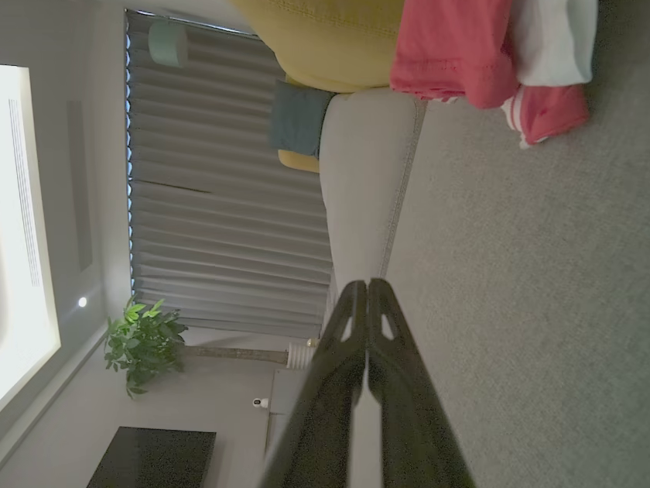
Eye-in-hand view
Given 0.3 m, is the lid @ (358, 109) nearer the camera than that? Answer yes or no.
No lid in this image
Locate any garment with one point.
(479, 29)
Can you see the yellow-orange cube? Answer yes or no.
No
